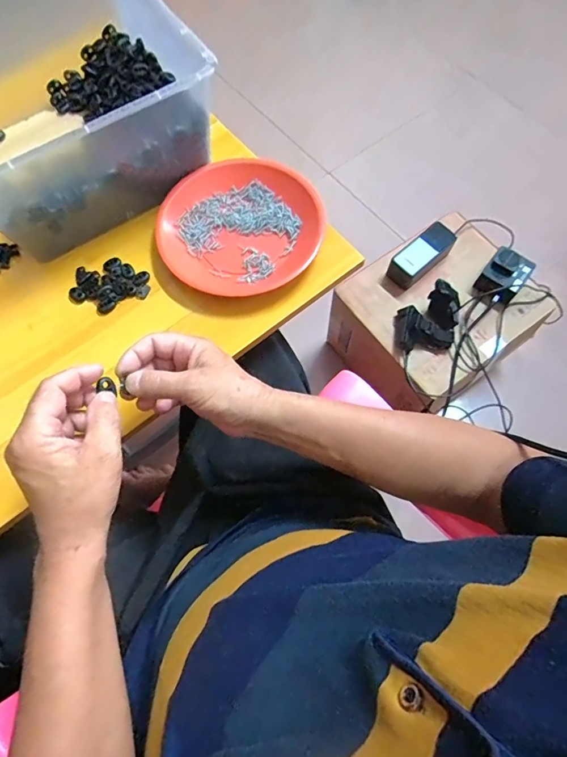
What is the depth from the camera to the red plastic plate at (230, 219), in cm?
51.4
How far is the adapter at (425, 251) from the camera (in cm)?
79.1
